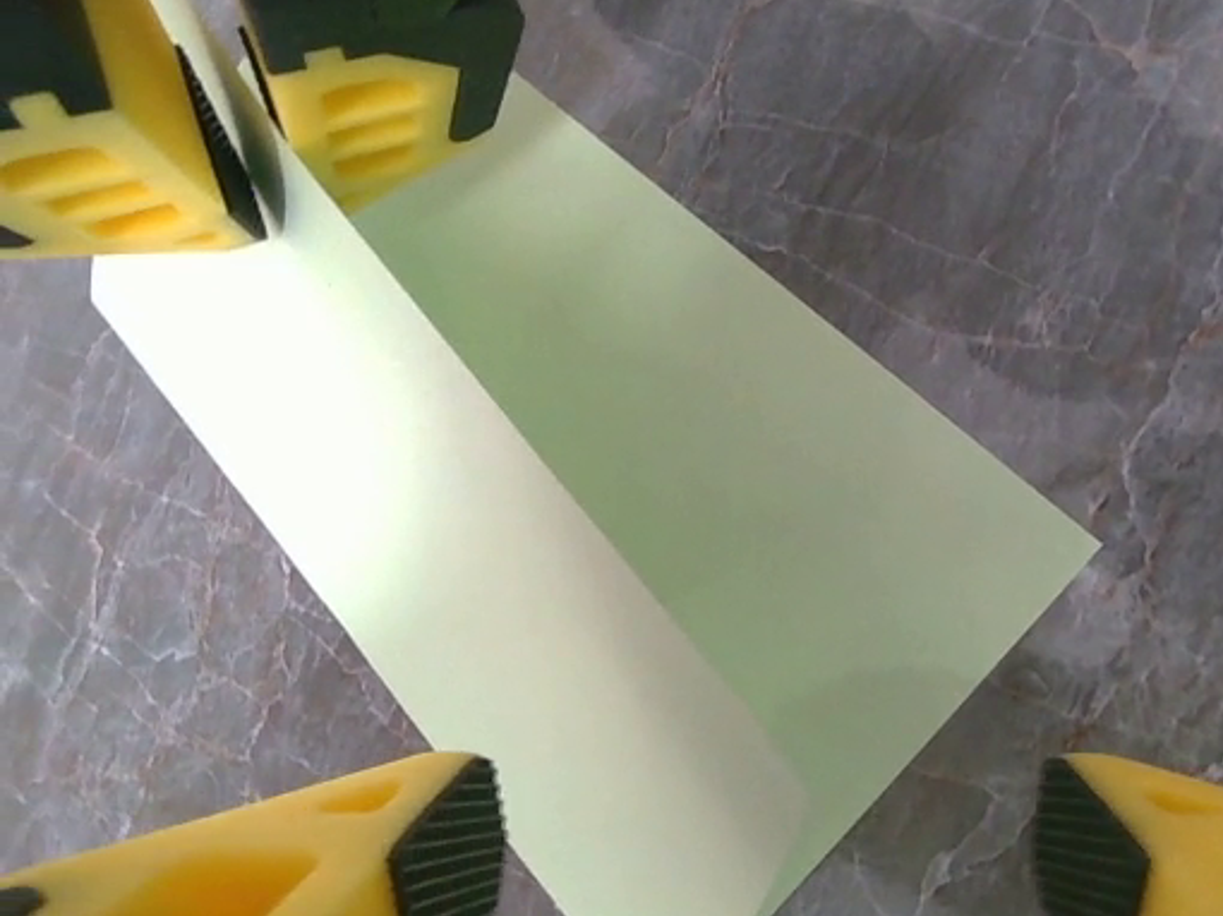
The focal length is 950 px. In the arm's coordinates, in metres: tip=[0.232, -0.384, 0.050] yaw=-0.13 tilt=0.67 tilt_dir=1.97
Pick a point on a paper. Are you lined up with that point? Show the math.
Paper: at (696, 663)
Spot straight below the gripper: (876, 731)
Error right in the image ≈ -0.026 m
Error up in the image ≈ 0.009 m
Image right, in the arm's axes = (cos(yaw), sin(yaw)) = (cos(-0.13), sin(-0.13)) = (0.992, -0.130)
Image up, in the arm's axes = (-sin(yaw), cos(yaw)) = (0.130, 0.992)
Move = error right × image right + error up × image up = -0.026 × (0.992, -0.130) + 0.009 × (0.130, 0.992) = (-0.025, 0.012) m
Target = tip + move = (0.232, -0.384) + (-0.025, 0.012) = (0.207, -0.372) m
Distance to move = √((-0.025)² + 0.012²) = 0.028 m
Lined up (within 0.02 m)? 0.028 ≥ 0.02, so no
